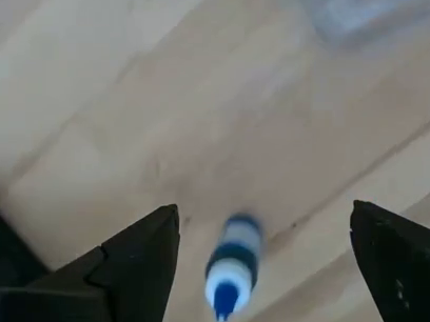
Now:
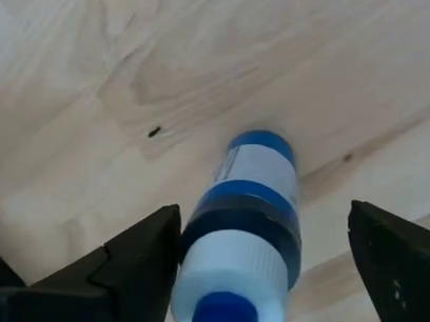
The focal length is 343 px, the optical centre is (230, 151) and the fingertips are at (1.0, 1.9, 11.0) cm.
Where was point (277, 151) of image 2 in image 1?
[251, 225]
